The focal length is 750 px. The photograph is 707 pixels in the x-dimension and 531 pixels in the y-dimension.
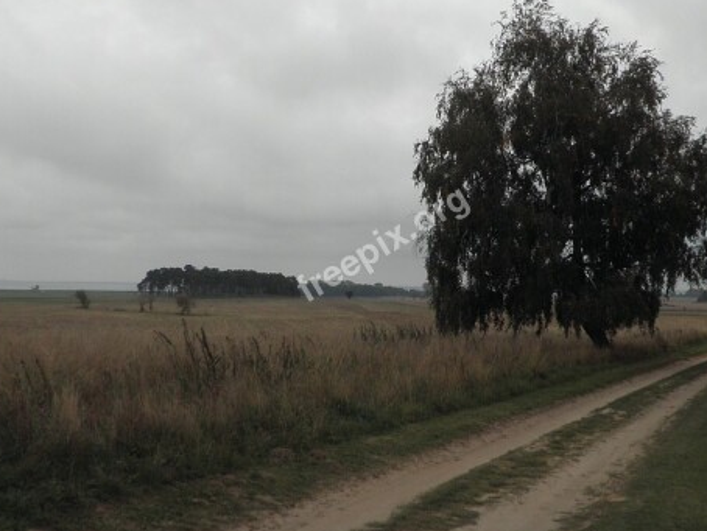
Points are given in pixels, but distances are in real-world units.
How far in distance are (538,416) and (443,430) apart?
3169 millimetres

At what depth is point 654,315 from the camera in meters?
26.7

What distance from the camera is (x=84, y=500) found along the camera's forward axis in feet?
25.7

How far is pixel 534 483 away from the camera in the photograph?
9.44m

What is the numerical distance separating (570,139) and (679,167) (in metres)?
4.03

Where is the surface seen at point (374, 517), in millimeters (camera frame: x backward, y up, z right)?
(-8026, -2720, 236)

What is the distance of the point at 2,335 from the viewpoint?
14.5 metres

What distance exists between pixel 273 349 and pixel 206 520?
25.6ft

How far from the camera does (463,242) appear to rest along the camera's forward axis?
89.0 ft

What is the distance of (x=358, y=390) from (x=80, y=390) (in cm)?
523

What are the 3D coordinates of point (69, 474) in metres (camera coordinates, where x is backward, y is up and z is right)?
(-8.34, -2.25, -3.03)

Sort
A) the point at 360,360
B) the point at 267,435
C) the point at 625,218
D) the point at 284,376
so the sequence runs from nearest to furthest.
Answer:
the point at 267,435 < the point at 284,376 < the point at 360,360 < the point at 625,218

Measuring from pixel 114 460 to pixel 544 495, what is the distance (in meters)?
5.04

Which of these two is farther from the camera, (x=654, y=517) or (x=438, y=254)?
(x=438, y=254)

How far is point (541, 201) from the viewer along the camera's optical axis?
1055 inches

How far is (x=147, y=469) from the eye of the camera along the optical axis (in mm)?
8780

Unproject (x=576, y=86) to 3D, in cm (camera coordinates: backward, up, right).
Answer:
(-2643, 636, 797)

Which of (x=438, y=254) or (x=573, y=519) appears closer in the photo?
(x=573, y=519)

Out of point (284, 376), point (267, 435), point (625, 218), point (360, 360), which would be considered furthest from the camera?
point (625, 218)

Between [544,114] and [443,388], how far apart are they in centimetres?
1364

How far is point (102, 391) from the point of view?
10898 millimetres

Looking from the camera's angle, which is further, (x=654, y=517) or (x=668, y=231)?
(x=668, y=231)

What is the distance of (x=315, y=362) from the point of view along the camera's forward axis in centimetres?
1495
